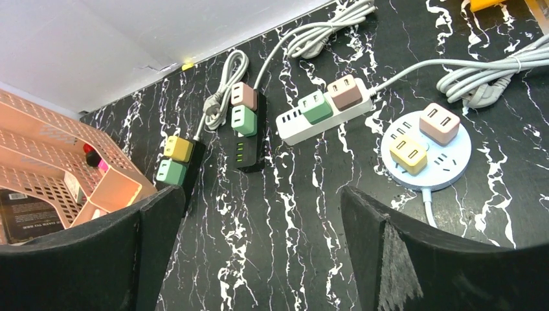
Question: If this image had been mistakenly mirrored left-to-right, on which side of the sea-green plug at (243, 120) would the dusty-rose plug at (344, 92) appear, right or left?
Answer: left

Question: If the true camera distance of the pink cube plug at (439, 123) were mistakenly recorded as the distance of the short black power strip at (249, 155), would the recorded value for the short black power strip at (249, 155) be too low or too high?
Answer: too low

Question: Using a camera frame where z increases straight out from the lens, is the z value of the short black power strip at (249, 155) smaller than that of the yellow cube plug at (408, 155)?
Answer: no

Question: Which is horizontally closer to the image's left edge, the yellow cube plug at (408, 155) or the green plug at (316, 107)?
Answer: the green plug

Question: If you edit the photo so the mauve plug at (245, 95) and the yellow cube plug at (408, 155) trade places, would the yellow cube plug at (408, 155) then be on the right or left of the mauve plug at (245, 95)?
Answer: left

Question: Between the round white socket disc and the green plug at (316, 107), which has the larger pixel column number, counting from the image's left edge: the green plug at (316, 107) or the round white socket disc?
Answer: the round white socket disc

